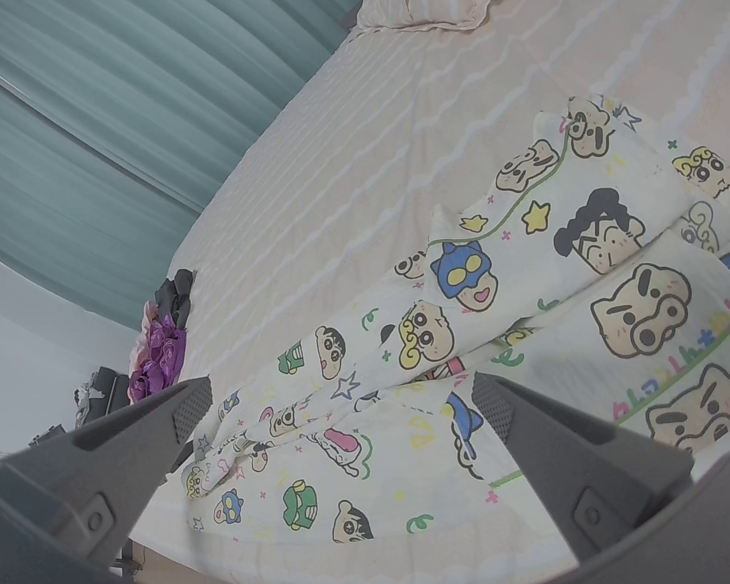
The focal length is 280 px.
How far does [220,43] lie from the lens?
3.039ft

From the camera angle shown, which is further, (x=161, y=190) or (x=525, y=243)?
(x=161, y=190)

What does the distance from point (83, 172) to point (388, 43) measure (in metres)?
1.88

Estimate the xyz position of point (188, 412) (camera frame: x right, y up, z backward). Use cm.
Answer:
(-5.6, -4.1, -7.9)

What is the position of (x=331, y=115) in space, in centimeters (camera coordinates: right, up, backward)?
(-7.0, 39.4, -55.2)

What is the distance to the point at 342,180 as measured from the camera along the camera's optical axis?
0.39 m

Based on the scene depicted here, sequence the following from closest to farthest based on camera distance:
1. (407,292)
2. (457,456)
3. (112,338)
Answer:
(457,456)
(407,292)
(112,338)

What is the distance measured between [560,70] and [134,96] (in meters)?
1.78

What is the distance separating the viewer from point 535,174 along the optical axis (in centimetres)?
17.2

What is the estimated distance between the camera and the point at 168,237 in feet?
5.34

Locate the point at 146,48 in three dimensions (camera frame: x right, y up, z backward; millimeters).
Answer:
(-1072, 1164, -800)

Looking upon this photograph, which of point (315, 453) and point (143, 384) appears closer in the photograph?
point (315, 453)

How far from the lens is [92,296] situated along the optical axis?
1738 mm

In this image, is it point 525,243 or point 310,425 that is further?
point 310,425

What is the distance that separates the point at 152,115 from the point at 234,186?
0.79 m

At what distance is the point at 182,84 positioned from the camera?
1007mm

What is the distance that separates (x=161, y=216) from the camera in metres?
1.50

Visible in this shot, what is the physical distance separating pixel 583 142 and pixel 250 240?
1.909ft

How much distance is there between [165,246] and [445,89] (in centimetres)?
203.9

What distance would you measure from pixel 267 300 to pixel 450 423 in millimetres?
313

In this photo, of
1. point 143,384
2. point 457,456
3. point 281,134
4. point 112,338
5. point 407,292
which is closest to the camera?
point 457,456

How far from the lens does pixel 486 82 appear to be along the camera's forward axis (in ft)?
0.84

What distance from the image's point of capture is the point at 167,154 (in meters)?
1.25
